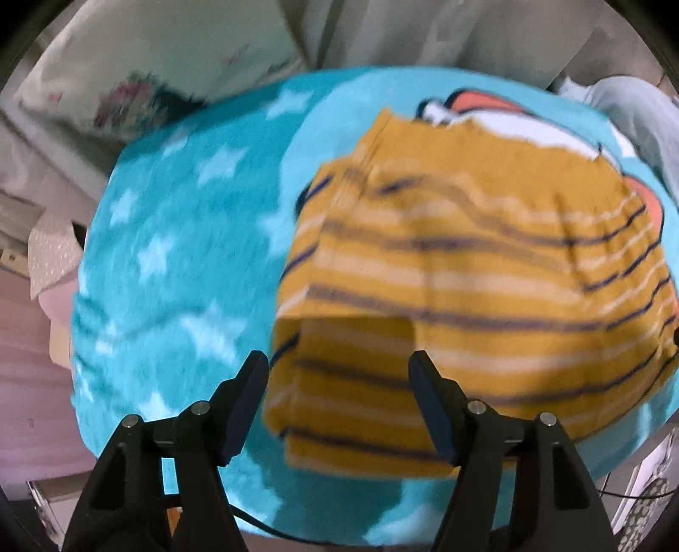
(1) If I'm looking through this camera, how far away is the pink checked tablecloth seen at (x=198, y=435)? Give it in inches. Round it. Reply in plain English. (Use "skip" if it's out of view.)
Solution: skip
(2) Say the depth of the spot at pixel (x=395, y=143). Give it in inches. Round it. Reply in plain English.
Solution: The camera depth at the spot at pixel (x=395, y=143) is 7 inches.
(3) Point to a small mustard-yellow sweater, then give the depth in inches. (Use "skip" if it's out of view.)
Solution: (x=467, y=263), 6 inches
(4) Now find how far the spot at pixel (x=224, y=441) is from the spot at pixel (x=434, y=194). Give it in inches. Round it. Reply in plain English.
Solution: Measured in 3D, the distance from the spot at pixel (x=434, y=194) to the spot at pixel (x=224, y=441) is 7 inches.
(5) Tell me the distance between the camera and the teal cartoon blanket seen at (x=178, y=237). Give it in inches. Round it. Reply in plain English. (Use "skip" if it's out of view.)
Solution: The camera depth at the teal cartoon blanket seen at (x=178, y=237) is 8 inches.
